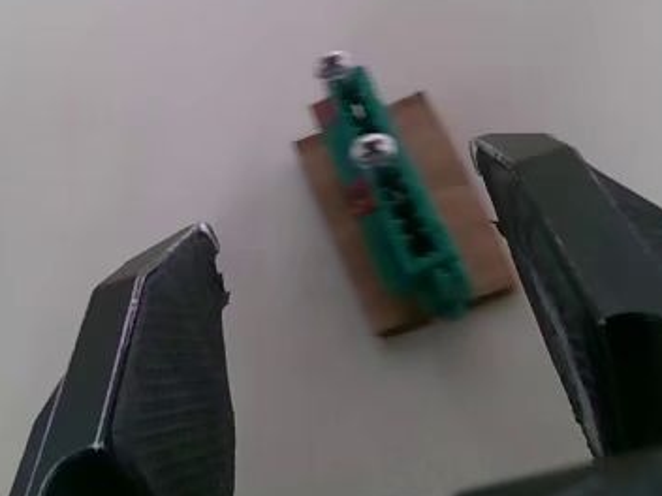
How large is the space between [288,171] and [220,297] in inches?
1.29

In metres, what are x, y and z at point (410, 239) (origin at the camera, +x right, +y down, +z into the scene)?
(0.011, -0.001, 0.104)

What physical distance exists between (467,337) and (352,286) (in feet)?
0.070

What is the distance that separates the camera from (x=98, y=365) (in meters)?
0.072

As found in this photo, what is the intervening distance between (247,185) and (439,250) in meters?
0.050

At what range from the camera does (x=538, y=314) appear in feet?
0.293

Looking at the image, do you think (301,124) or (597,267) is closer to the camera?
(597,267)

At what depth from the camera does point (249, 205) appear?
134 millimetres

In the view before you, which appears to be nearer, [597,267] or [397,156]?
[597,267]

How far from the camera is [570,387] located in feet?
0.247

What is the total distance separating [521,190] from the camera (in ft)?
0.285

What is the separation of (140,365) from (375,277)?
0.051 meters

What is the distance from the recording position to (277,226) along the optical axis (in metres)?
0.131

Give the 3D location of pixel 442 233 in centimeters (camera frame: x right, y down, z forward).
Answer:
(1.5, -0.2, 10.0)

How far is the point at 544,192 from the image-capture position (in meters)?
0.082

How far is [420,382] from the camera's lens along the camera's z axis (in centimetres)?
10.8

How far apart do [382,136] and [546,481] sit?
58mm

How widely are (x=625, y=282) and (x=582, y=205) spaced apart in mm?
11

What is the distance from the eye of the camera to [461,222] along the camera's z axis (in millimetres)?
116

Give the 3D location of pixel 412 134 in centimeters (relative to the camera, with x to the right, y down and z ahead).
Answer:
(1.4, -1.9, 12.6)
